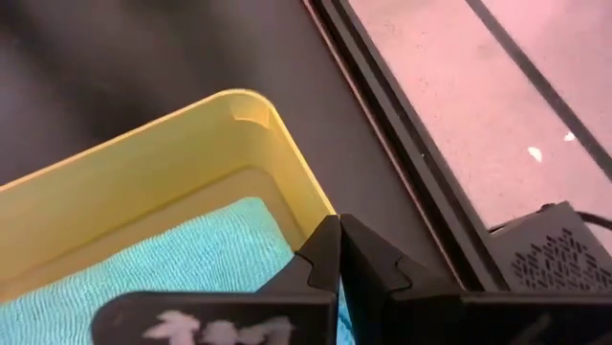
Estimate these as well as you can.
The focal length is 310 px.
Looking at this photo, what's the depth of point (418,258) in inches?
That's 7.1 in.
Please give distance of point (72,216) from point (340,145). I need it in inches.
The distance is about 6.1 in.
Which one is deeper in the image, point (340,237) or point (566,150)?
The farther one is point (566,150).
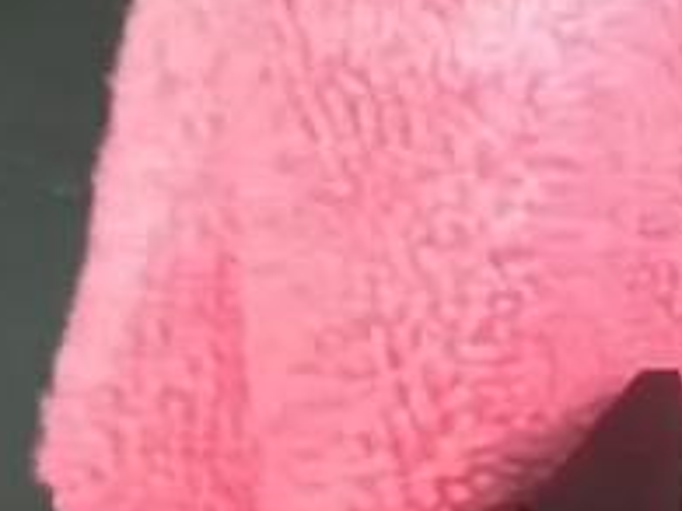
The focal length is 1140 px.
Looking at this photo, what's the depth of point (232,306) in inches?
That's 4.6 in.
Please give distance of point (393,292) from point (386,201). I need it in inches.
The distance is about 0.3 in.
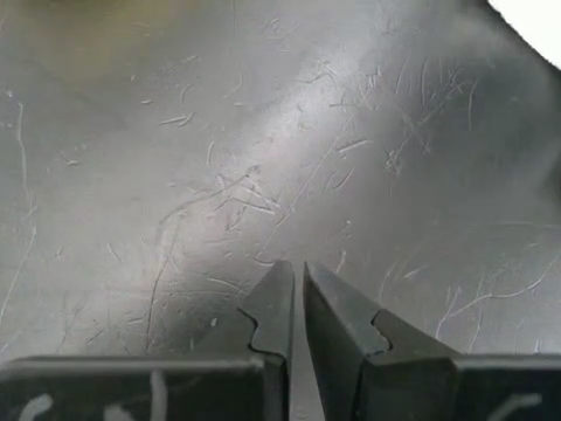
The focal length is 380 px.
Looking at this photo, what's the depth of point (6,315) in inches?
That's 5.7 in.
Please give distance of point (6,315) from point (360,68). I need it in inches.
The distance is about 8.0 in.
